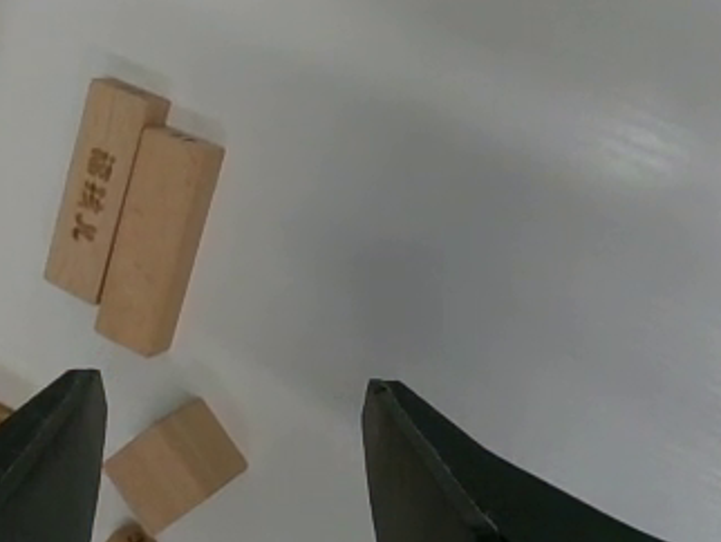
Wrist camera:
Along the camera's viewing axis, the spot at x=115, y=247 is 294 millimeters out.
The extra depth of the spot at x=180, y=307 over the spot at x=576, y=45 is 55 millimeters.
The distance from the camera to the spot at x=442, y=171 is 266 millimeters.
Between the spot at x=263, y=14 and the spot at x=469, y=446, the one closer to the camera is the spot at x=469, y=446.
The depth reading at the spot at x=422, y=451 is 106 millimeters.
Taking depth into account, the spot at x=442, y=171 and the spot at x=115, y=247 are 113 millimeters apart.
